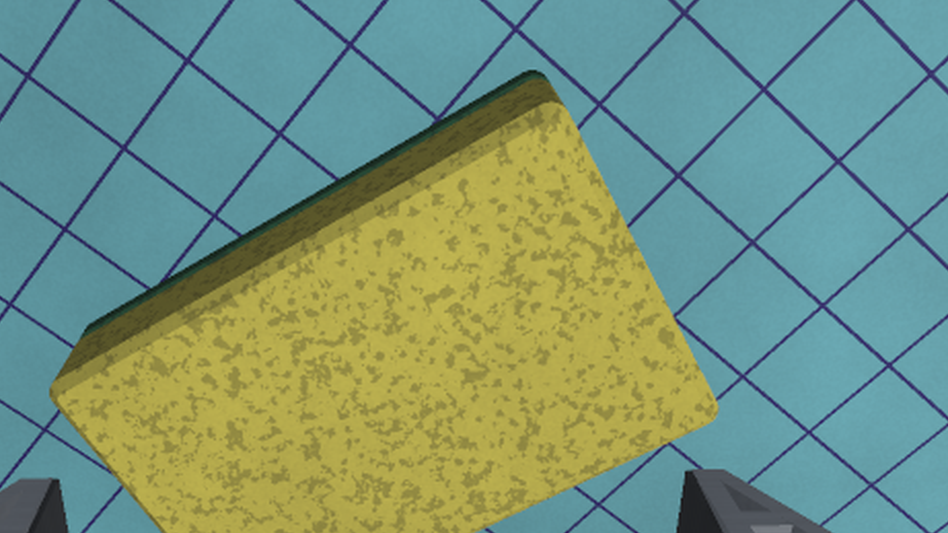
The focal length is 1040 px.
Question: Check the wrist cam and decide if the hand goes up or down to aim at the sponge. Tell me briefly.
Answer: Needs to go up.

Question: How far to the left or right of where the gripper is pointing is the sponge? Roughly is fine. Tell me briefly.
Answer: 3 mm right, more or less.

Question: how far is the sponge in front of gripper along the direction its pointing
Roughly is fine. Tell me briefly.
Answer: 21 mm in the pointing direction.

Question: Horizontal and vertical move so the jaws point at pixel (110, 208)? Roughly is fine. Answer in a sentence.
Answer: Slide 47 mm left and 32 mm up.

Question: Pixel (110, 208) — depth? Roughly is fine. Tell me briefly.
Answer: 189 mm, roughly.

